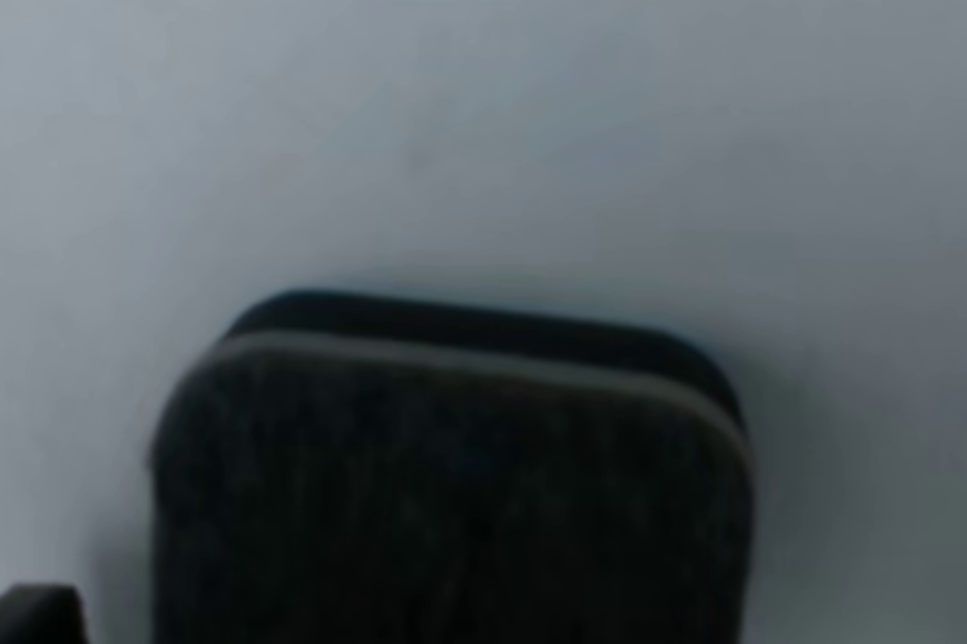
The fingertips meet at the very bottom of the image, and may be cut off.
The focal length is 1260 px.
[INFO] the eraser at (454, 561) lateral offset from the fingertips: Left by 0.4 inches
